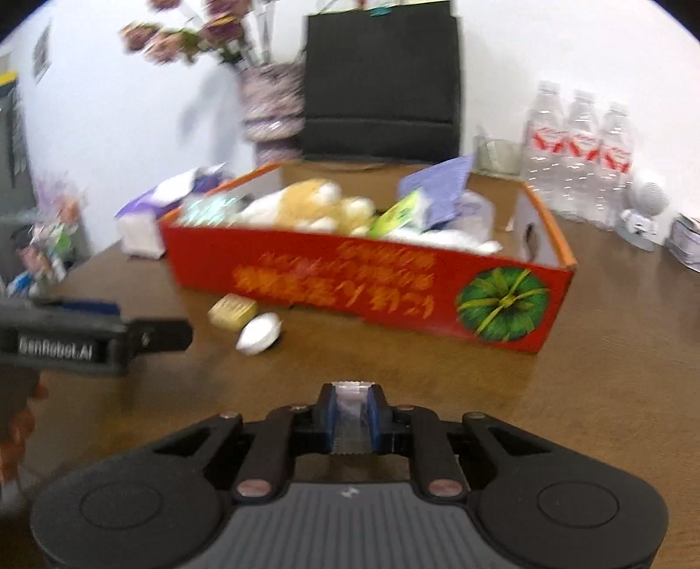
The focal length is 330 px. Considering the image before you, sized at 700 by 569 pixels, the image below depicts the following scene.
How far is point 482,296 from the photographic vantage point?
188mm

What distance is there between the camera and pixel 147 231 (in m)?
0.33

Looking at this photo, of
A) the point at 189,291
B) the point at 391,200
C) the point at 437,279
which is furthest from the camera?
the point at 391,200

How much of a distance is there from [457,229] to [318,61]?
375 mm

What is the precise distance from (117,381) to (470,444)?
0.24m

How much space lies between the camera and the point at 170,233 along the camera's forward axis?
24.4 centimetres

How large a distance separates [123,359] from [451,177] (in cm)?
30.1

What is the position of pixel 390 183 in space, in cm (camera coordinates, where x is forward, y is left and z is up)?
(38.1, -4.9, 16.5)

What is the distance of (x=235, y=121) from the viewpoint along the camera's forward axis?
2.069 ft

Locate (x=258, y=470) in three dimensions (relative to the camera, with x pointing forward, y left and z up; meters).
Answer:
(0.061, 0.020, -0.033)

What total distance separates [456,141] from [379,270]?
317 millimetres

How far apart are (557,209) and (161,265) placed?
0.60 meters

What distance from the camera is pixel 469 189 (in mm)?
350

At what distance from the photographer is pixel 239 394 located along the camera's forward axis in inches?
7.37

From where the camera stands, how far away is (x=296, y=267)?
0.22 meters

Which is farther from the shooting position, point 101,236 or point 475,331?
point 101,236

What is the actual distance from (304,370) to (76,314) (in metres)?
0.14

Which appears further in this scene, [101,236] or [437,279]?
[101,236]

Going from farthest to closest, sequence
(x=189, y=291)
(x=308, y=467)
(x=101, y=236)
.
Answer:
(x=101, y=236) > (x=189, y=291) > (x=308, y=467)

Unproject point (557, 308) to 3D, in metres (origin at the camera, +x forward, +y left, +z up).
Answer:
(0.174, -0.129, 0.004)

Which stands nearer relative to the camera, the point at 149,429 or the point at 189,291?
the point at 149,429

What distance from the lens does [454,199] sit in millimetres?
256

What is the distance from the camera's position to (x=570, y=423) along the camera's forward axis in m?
0.15
